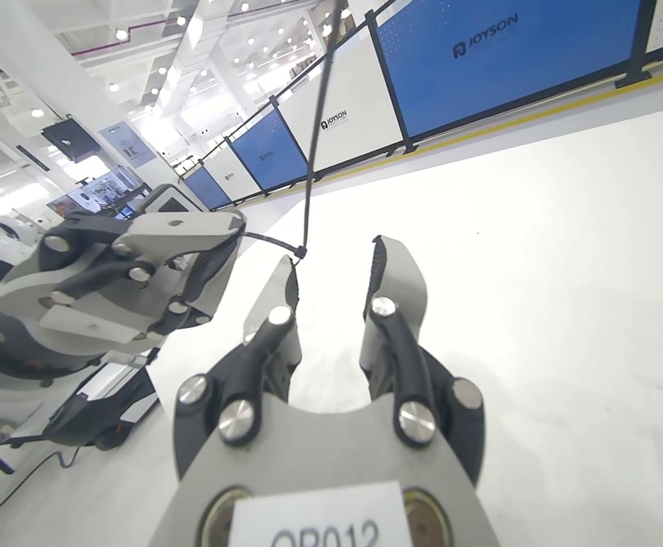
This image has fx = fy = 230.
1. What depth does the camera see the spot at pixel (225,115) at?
That's 186.2 inches.
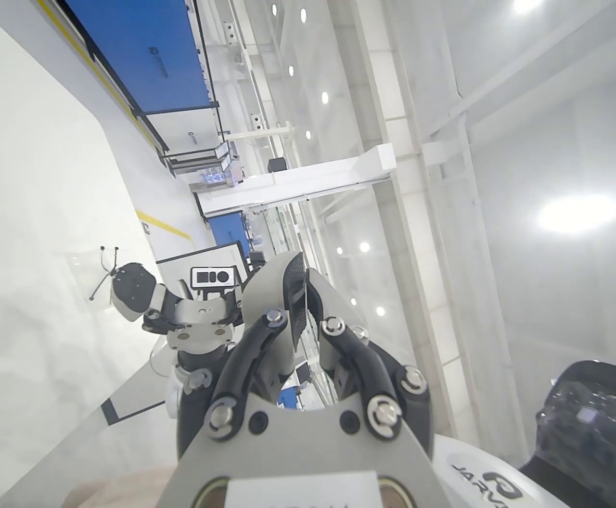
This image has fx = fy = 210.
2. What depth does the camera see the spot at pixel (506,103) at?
That's 85.7 inches.
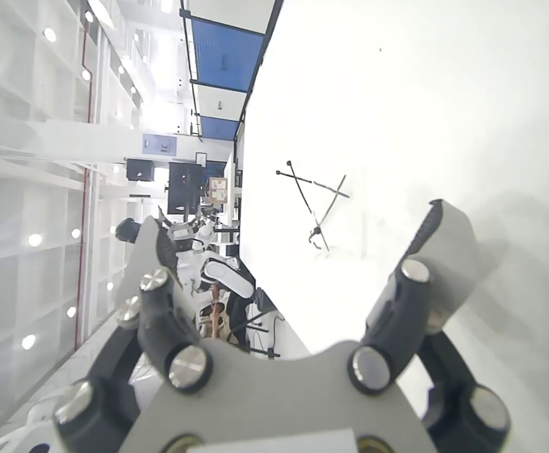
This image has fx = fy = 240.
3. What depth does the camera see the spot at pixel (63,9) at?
That's 139.3 inches.
